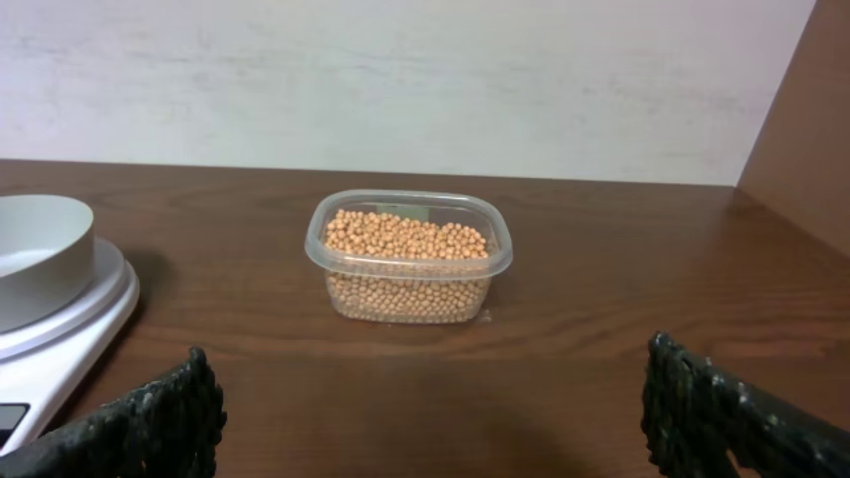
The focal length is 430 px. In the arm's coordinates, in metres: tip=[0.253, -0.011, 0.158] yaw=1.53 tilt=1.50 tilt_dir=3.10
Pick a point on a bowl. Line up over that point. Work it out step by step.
Bowl: pixel (45, 221)
Spot straight below the gripper: below the picture
Offset right in the picture: about -0.280 m
Offset up in the picture: about 0.218 m
Picture right, in the arm's axes = (cos(yaw), sin(yaw)) = (cos(1.53), sin(1.53)) = (0.041, 0.999)
Picture up, in the arm's axes = (-sin(yaw), cos(yaw)) = (-0.999, 0.041)
Move = offset right * picture right + offset up * picture up = -0.280 * (0.041, 0.999) + 0.218 * (-0.999, 0.041) = (-0.229, -0.271) m
New position = tip + move = (0.253, -0.011) + (-0.229, -0.271) = (0.024, -0.282) m
Length of the move = sqrt((-0.229)^2 + (-0.271)^2) = 0.355 m
Lined up already (within 0.02 m)? 0.355 >= 0.02, so no
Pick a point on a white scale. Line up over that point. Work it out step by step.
White scale: pixel (51, 349)
Spot straight below the gripper: below the picture
Offset right in the picture: about -0.231 m
Offset up in the picture: about 0.136 m
Picture right, in the arm's axes = (cos(yaw), sin(yaw)) = (cos(1.53), sin(1.53)) = (0.041, 0.999)
Picture up, in the arm's axes = (-sin(yaw), cos(yaw)) = (-0.999, 0.041)
Move = offset right * picture right + offset up * picture up = -0.231 * (0.041, 0.999) + 0.136 * (-0.999, 0.041) = (-0.145, -0.225) m
New position = tip + move = (0.253, -0.011) + (-0.145, -0.225) = (0.108, -0.236) m
Length of the move = sqrt((-0.145)^2 + (-0.225)^2) = 0.268 m
Lined up already (within 0.02 m)? 0.268 >= 0.02, so no
